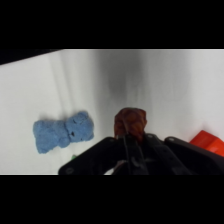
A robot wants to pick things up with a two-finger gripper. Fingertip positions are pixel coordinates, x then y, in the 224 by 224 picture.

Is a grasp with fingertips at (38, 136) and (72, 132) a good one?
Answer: No

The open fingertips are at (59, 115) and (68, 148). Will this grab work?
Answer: Yes

